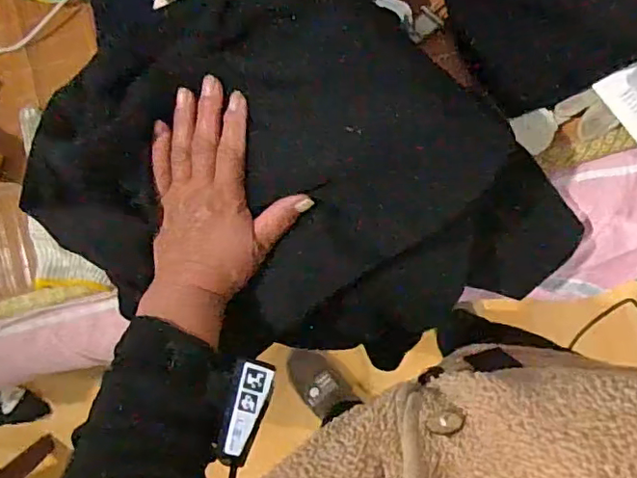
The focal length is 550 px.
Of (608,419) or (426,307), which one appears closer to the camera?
(608,419)

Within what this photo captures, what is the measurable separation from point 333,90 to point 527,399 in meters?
0.290

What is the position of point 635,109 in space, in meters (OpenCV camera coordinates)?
(0.288, -0.119, 0.502)

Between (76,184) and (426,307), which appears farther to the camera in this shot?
(426,307)

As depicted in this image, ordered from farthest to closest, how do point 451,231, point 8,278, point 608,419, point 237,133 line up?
point 8,278, point 451,231, point 237,133, point 608,419

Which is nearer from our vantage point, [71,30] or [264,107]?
[264,107]

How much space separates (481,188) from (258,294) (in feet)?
0.754

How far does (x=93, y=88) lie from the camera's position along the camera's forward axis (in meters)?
0.446

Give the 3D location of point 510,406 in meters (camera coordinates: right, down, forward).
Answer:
(0.086, 0.074, 0.255)

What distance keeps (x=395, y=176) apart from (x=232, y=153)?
0.151 m

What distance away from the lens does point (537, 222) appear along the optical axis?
52.9 centimetres

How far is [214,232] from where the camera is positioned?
43.0cm

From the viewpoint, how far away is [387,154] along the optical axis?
48.7 cm

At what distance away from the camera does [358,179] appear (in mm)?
478

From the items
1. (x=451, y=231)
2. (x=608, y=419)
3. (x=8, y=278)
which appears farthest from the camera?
(x=8, y=278)

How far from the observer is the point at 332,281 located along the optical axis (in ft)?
1.584

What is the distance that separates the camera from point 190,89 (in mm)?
434

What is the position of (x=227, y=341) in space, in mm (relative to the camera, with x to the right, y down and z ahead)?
(-71, 79, 439)

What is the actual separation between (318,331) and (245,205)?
131mm

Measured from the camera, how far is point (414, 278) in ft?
1.706

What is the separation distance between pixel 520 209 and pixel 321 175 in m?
0.200

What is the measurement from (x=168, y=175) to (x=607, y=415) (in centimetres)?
34.7

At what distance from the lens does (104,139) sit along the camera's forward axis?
1.474ft
